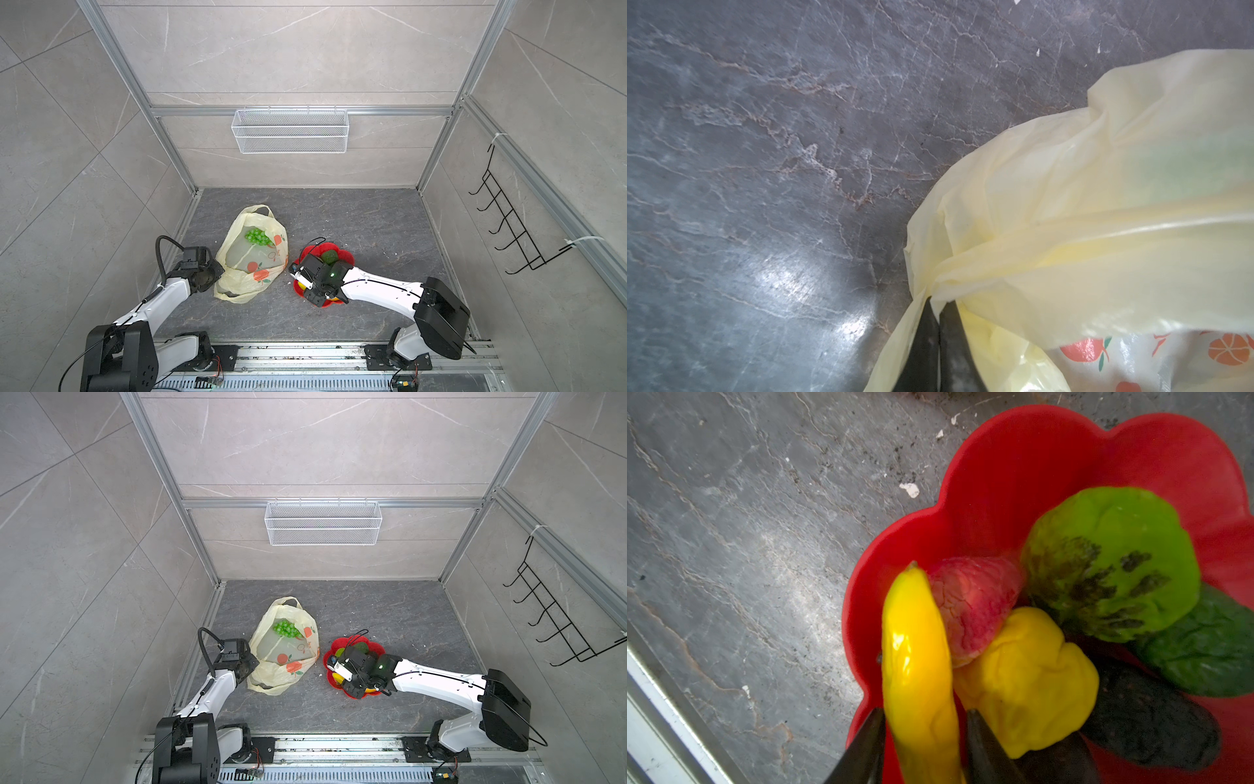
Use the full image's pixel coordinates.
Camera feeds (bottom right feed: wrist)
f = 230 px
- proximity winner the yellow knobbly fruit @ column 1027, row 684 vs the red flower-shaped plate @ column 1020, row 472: the yellow knobbly fruit
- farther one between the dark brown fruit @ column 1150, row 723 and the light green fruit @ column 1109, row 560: the dark brown fruit
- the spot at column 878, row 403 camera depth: 14.4 centimeters
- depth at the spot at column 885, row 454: 14.7 centimeters
